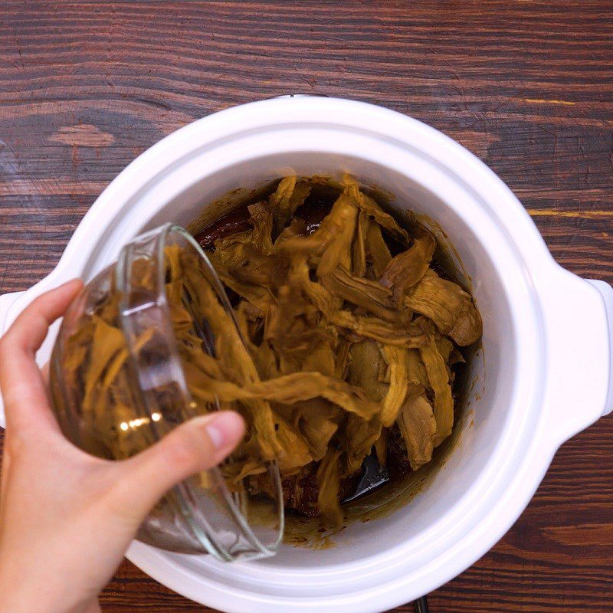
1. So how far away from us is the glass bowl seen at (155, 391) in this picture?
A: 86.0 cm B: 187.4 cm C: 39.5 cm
C
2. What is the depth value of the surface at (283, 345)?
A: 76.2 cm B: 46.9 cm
B
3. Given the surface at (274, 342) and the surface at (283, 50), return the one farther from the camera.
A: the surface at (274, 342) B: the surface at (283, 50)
B
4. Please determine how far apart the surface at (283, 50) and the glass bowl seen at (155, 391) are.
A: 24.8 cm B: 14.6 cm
A
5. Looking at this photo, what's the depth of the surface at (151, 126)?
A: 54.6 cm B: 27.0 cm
A
